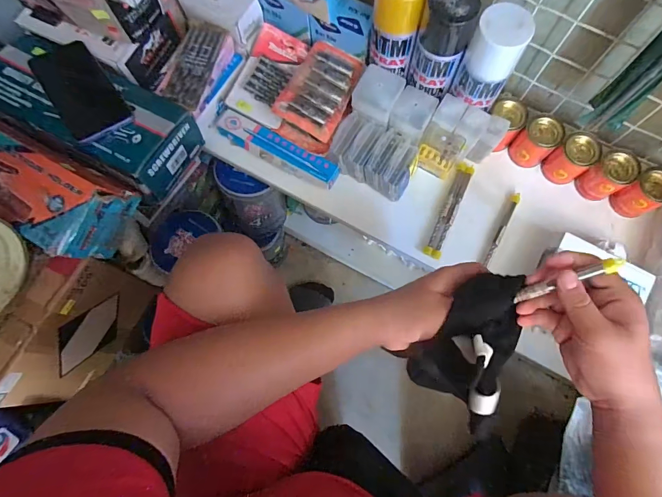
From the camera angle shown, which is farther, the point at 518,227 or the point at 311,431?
the point at 518,227

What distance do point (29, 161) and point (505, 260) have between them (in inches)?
25.01

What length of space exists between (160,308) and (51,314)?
6.58 inches

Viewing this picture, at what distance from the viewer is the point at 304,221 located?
0.88 m

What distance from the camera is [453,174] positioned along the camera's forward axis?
0.57 meters

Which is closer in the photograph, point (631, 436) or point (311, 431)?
point (631, 436)

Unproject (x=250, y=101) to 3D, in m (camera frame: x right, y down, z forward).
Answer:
(-0.123, -0.224, 0.586)

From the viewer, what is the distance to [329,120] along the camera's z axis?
21.61 inches

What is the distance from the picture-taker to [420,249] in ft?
1.83

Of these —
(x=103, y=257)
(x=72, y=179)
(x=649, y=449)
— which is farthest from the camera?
(x=103, y=257)

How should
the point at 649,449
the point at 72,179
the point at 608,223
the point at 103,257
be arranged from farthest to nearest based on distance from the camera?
the point at 608,223
the point at 103,257
the point at 72,179
the point at 649,449

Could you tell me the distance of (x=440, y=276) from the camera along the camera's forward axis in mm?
385

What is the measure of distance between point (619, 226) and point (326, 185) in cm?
44.9

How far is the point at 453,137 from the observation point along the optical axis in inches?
20.83

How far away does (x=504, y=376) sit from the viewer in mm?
830

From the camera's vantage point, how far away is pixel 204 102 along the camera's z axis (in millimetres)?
582

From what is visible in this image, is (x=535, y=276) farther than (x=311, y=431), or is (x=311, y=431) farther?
(x=311, y=431)

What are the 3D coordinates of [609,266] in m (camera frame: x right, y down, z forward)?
(0.251, 0.016, 0.331)

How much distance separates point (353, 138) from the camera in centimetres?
54.9

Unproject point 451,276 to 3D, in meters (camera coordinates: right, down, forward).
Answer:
(0.124, 0.029, 0.384)

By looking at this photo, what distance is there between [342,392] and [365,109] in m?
0.59

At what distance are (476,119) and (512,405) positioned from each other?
2.058 feet

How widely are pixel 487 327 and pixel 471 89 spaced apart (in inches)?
12.35
